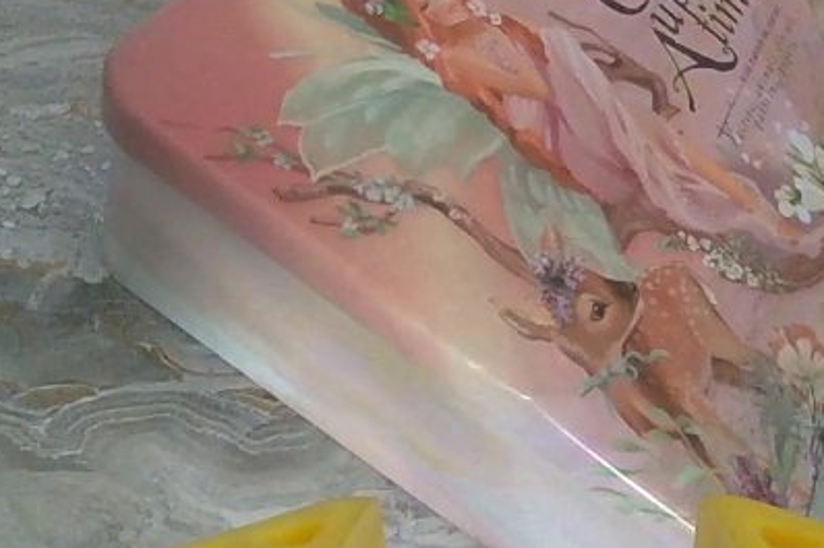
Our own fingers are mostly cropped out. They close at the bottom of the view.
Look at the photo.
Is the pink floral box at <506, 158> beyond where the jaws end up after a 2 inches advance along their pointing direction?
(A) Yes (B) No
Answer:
A
